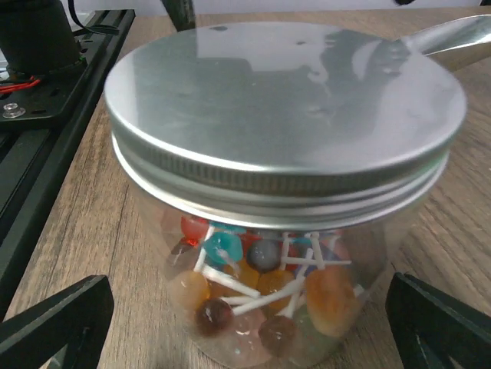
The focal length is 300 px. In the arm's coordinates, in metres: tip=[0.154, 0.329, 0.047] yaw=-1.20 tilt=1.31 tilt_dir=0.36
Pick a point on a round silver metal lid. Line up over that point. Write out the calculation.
Round silver metal lid: pixel (278, 109)
Going straight down, the gripper lands at: (249, 292)
Error right in the image ≈ 0.004 m
Error up in the image ≈ 0.005 m
Image right, in the arm's axes = (cos(yaw), sin(yaw)) = (cos(-1.20), sin(-1.20)) = (0.362, -0.932)
Image up, in the arm's axes = (-sin(yaw), cos(yaw)) = (0.932, 0.362)
Move = error right · image right + error up · image up = 0.004 · (0.362, -0.932) + 0.005 · (0.932, 0.362) = (0.006, -0.002) m
New position = tip + move = (0.154, 0.329) + (0.006, -0.002) = (0.160, 0.327) m
Distance to move = √(0.006² + (-0.002)²) = 0.006 m
Lined up before moving (within 0.02 m)? 0.006 < 0.02, so yes
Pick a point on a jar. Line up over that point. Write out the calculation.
Jar: pixel (281, 147)
Going straight down, the gripper lands at: (249, 292)
Error right in the image ≈ 0.003 m
Error up in the image ≈ -0.008 m (as if seen from straight overhead; perspective puts the point's pixel above the landing spot)
Image right, in the arm's axes = (cos(yaw), sin(yaw)) = (cos(-1.20), sin(-1.20)) = (0.362, -0.932)
Image up, in the arm's axes = (-sin(yaw), cos(yaw)) = (0.932, 0.362)
Move = error right · image right + error up · image up = 0.003 · (0.362, -0.932) + (-0.008) · (0.932, 0.362) = (-0.006, -0.006) m
New position = tip + move = (0.154, 0.329) + (-0.006, -0.006) = (0.148, 0.323) m
Distance to move = √((-0.006)² + (-0.006)²) = 0.008 m
Lined up before moving (within 0.02 m)? 0.008 < 0.02, so yes
